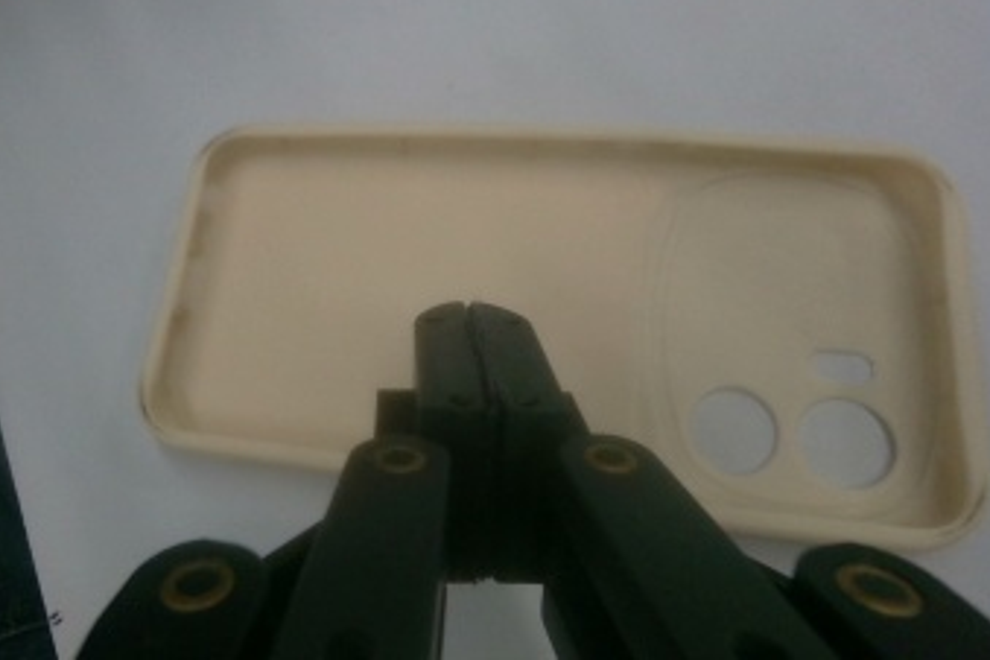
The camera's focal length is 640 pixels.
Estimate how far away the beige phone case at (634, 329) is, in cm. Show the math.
Actual size: about 17.3 cm
Endpoints: (169, 291), (972, 358)
Size in the image = sqrt((972 - 169)^2 + (358 - 291)^2) = 806 px
Distance = focal length * actual size / size in the image = 640 * 17.3 / 806 = 13.7 cm
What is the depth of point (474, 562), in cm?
7.6
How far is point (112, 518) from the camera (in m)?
0.147
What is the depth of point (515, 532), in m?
0.076
